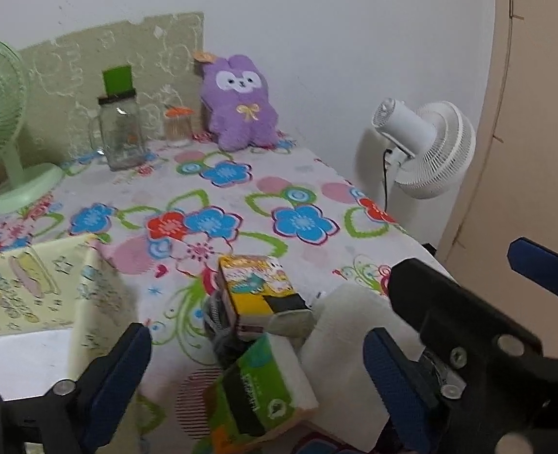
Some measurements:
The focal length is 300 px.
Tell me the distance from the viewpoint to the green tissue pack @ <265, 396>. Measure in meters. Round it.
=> 0.14 m.
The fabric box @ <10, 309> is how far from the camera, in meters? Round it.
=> 0.17 m.
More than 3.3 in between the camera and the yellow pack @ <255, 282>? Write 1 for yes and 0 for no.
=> 1
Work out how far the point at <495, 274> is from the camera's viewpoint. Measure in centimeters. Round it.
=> 100 cm.
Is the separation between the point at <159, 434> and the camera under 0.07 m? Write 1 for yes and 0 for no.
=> 0
